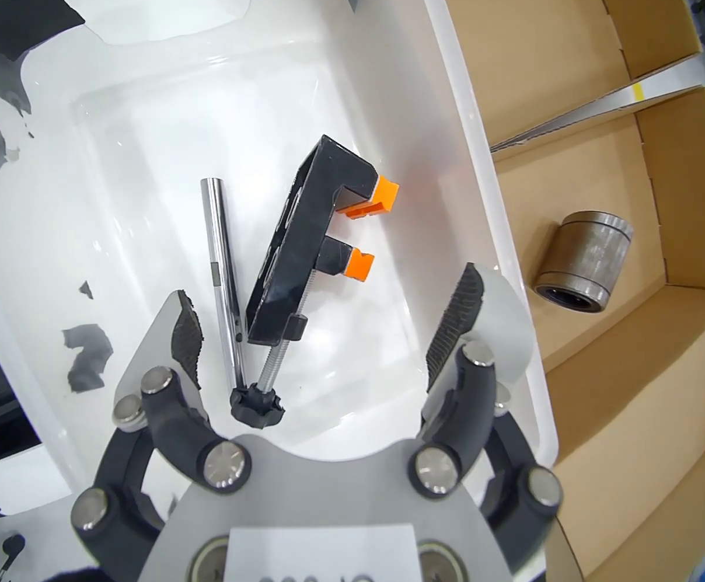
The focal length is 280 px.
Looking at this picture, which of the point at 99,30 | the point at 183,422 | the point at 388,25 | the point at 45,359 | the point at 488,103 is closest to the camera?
the point at 183,422

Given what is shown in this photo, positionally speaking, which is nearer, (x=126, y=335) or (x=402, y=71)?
(x=402, y=71)

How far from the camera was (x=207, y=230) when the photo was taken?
17.0 cm

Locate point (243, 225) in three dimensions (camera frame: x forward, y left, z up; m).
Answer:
(0.181, 0.073, 0.043)

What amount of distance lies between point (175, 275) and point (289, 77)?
0.153 m

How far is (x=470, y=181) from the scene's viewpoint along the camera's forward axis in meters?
0.123

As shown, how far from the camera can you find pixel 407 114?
14.0 centimetres

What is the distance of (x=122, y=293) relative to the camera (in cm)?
16.7

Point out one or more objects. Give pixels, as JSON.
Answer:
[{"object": "clear bin", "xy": [470, 131]}]

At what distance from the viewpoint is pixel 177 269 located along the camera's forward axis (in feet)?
0.572

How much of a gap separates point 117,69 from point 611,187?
42.7 cm

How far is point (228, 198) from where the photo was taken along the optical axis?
0.177m

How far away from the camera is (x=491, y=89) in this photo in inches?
8.79

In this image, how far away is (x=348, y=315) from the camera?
20.9cm

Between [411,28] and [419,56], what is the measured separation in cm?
1.2

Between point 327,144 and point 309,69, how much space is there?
0.098 metres

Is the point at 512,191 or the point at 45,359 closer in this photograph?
the point at 45,359

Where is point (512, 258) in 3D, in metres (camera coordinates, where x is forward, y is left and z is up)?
(0.130, -0.072, 0.015)
